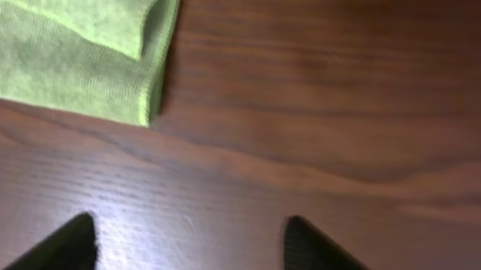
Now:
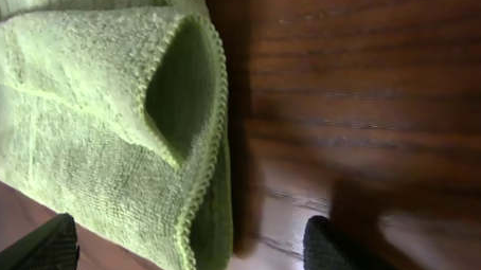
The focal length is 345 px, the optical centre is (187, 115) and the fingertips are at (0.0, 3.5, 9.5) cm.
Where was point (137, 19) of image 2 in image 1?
out of view
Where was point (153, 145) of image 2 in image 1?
[125, 45]
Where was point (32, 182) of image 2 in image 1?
out of view
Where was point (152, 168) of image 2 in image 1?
[114, 60]
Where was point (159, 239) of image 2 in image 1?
[127, 97]
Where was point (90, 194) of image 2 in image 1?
[56, 74]
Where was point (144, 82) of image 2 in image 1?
[146, 5]
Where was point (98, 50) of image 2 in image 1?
out of view
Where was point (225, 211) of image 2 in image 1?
[157, 89]
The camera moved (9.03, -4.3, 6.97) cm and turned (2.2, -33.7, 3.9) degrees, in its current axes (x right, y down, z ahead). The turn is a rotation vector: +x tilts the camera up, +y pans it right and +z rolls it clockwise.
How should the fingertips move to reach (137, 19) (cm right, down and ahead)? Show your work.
Match in image 1: out of view, so can't triangulate
Depth ≈ 11.2 cm
Right of the camera = (x − centre x) × depth / focal length = (137 − 187) × 11.2 / 345 = -1.6 cm
Down from the camera = (y − centre y) × depth / focal length = (19 − 115) × 11.2 / 345 = -3.1 cm
Offset = (right, down, depth) − fingertips = (-1.6, -3.1, 11.2) − (0.0, 3.5, 9.5) = (-1.6, -6.6, 1.7) cm
Would the fingertips close on that exact spot? no
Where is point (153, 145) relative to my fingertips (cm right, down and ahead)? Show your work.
Match in image 1: (125, 45)
Lens distortion: small
Corrected for the turn = (125, 45) rotated by (-2.2, 33.7, -3.9) degrees = (332, 52)
Shift in x = 332 − 153 = 179 px
Pixels from centre = 332 − 187 = 145 px
Depth = (focal length × move right − pixels from centre × move ahead) / shift = (345 × 9.03 − 145 × 6.97) / 179 = (3115.35 − 1010.65) / 179 = 2104.7 / 179 = 11.8 cm
Right of the camera = (x − centre x) × depth / focal length = (153 − 187) × 11.8 / 345 = -1.2 cm
Down from the camera = (y − centre y) × depth / focal length = (145 − 115) × 11.8 / 345 = 1.0 cm
Offset = (right, down, depth) − fingertips = (-1.2, 1.0, 11.8) − (0.0, 3.5, 9.5) = (-1.2, -2.5, 2.3) cm
Would the fingertips close on that exact spot? no
